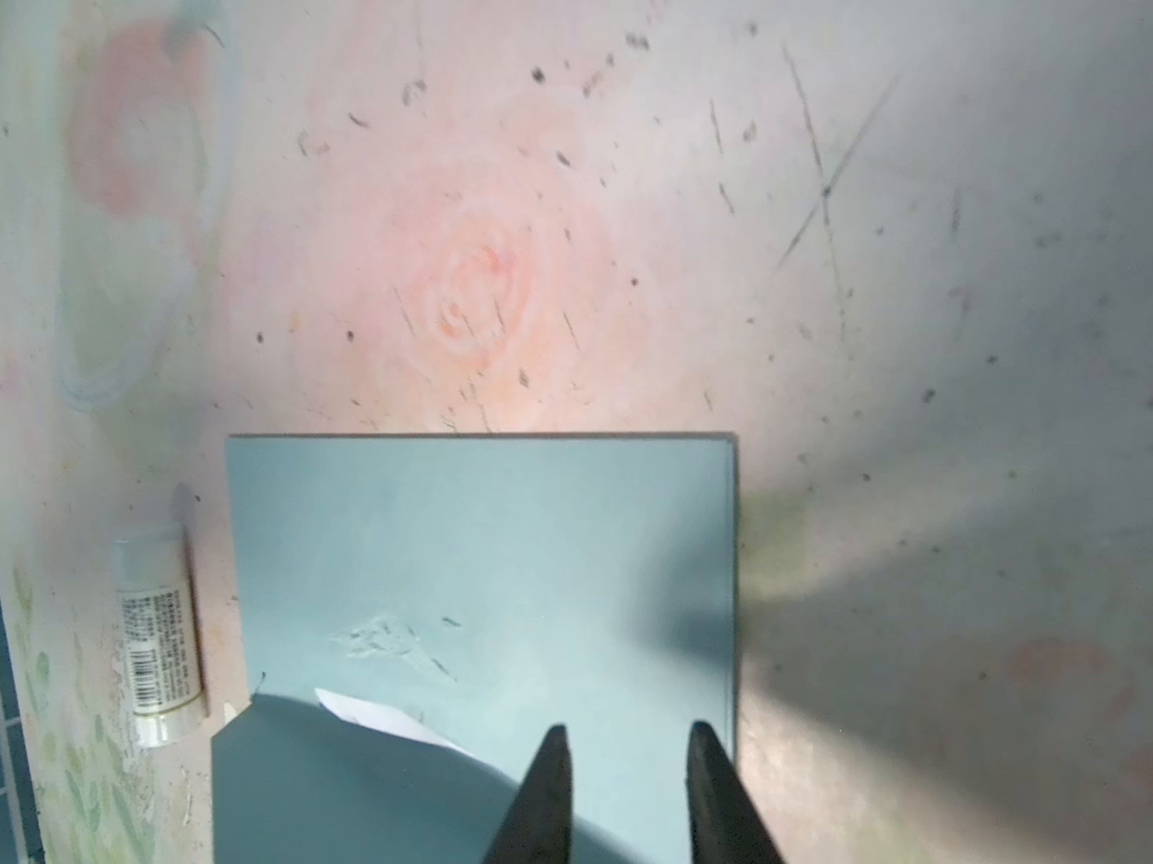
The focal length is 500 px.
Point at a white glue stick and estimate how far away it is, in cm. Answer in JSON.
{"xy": [149, 556], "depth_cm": 23.0}
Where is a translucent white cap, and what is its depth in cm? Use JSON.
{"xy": [163, 729], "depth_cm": 23.7}
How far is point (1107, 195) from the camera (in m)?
0.072
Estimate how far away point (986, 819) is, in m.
0.088
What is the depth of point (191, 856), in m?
0.290
